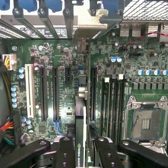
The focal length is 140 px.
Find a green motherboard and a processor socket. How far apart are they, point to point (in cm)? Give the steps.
Green motherboard: pixel (57, 54), depth ≈ 22.4 cm
Processor socket: pixel (146, 121), depth ≈ 24.3 cm
Difference in the image plane ≈ 19.1 cm
Depth difference = 24.3 - 22.4 = 1.9 cm
Total distance = √(difference in the image plane² + depth difference²) = √(19.1² + 1.9²) = 19.2 cm
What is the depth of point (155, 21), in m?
0.183
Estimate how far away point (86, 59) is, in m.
0.226
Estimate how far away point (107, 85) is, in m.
0.230
